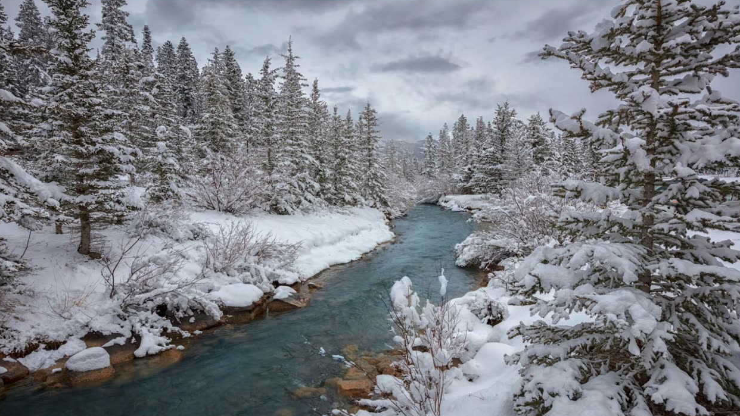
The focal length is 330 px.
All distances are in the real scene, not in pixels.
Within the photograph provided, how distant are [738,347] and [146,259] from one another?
39.7 ft

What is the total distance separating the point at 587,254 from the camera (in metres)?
3.50

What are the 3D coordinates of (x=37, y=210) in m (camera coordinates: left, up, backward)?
(7.00, -0.06, -6.99)

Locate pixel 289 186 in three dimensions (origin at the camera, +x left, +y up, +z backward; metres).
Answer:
(5.58, 1.48, -23.05)

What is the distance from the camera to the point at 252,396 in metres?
7.02

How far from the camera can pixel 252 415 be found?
6.45m

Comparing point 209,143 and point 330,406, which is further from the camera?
point 209,143

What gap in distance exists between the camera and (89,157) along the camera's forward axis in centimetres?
1000

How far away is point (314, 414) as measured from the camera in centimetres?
636

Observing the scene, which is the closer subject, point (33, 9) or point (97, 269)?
point (97, 269)

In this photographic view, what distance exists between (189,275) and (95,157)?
4497 mm

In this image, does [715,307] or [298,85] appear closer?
[715,307]

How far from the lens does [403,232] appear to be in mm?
27427

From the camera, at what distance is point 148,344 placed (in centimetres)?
818

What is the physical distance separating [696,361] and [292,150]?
2325 centimetres

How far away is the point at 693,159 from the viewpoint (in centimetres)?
337

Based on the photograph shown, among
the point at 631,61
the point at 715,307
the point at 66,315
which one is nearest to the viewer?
the point at 715,307

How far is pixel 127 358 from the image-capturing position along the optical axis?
25.9 ft

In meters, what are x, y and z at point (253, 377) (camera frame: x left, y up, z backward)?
(2.68, -3.91, -7.64)

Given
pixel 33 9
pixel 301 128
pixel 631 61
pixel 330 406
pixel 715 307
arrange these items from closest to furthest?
1. pixel 715 307
2. pixel 631 61
3. pixel 330 406
4. pixel 301 128
5. pixel 33 9

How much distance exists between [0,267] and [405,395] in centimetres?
818

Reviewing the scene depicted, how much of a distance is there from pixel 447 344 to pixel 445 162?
61.5m

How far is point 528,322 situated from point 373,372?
153 inches
